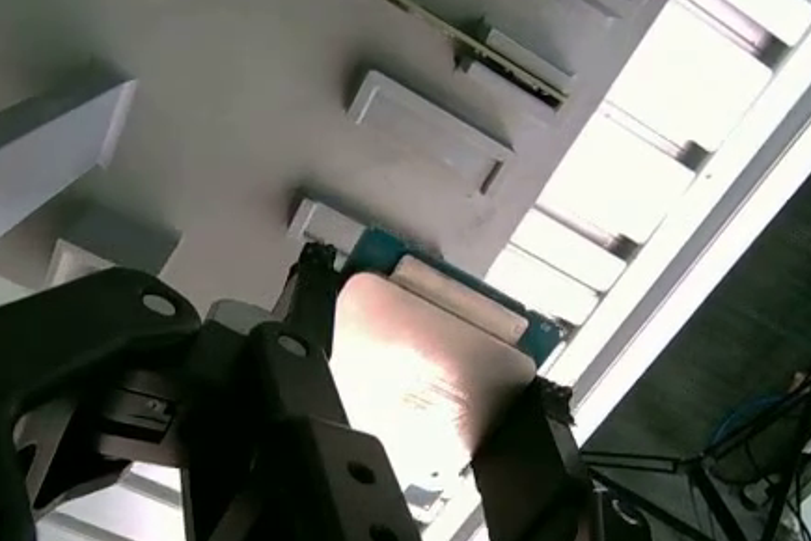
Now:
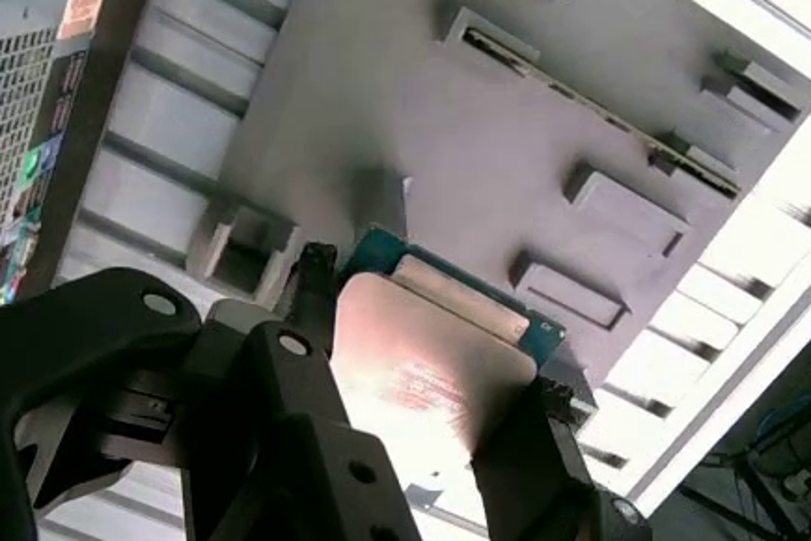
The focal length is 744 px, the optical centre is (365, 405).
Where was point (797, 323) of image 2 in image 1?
[673, 292]
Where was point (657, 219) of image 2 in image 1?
[466, 141]
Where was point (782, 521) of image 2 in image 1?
[733, 532]
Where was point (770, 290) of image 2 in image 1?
[637, 247]
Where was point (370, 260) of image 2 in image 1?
moved
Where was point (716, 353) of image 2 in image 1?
[575, 330]
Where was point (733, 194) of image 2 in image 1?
[558, 103]
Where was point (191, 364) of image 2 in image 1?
on the gripper
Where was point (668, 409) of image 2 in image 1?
hidden
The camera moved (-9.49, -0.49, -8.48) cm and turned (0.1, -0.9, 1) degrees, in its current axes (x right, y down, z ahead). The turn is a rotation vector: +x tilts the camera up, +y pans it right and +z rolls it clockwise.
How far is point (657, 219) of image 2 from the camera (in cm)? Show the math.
Same point in image 1: (466, 141)
Lens distortion: small
With the camera's turn undone = (466, 141) rotated by (-0.1, 0.9, -1) degrees = (473, 140)
Parallax in x = 473 - 657 = -184 px
Pixels from centre = 473 - 365 = 108 px
Depth = (focal length × move right - pixels from centre × move ahead) / parallax = (744 × (-9.49) - 108 × (-8.48)) / (-184) = (-7060.56 - (-915.84)) / (-184) = -6144.72 / (-184) = 33.4 cm
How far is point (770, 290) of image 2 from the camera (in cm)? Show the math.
Same point in image 1: (637, 247)
Lens distortion: small
With the camera's turn undone = (637, 247) rotated by (-0.1, 0.9, -1) degrees = (647, 243)
Parallax in x = 647 - 770 = -123 px
Pixels from centre = 647 - 365 = 282 px
Depth = (focal length × move right - pixels from centre × move ahead) / parallax = (744 × (-9.49) - 282 × (-8.48)) / (-123) = (-7060.56 - (-2391.36)) / (-123) = -4669.2 / (-123) = 38.0 cm
